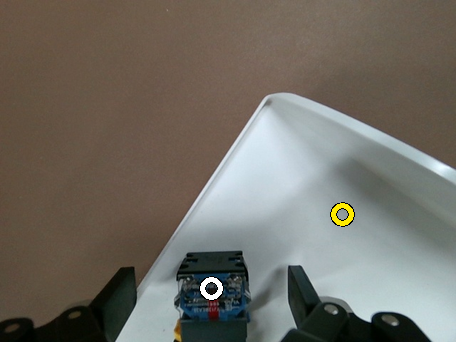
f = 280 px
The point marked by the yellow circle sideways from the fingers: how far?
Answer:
right 0.075 m
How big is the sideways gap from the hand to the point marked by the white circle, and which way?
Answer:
right 0.002 m
